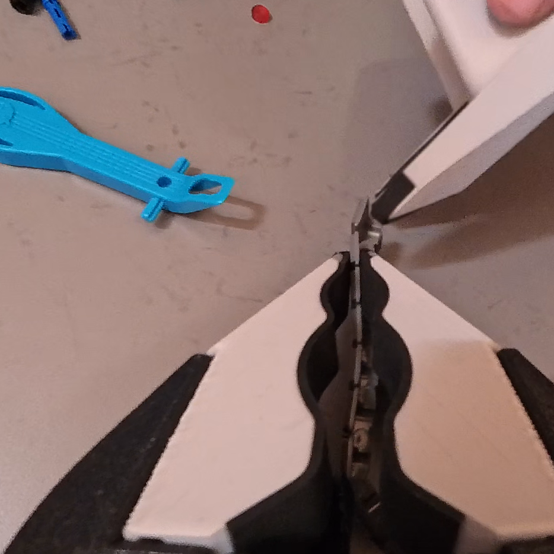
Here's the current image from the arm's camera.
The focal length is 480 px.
depth of the point at x=439, y=98 0.221 m
How far is the point at x=187, y=50 away from the point at x=481, y=342? 0.181 m
Is distance camera to the point at x=452, y=77 smaller than 0.07 m? (Y/N) N
What's the camera depth reading for the point at x=481, y=342? 0.091 m
Range to the point at x=270, y=425? 0.079 m
Find the distance between the point at x=427, y=310 and the camera. 0.103 m
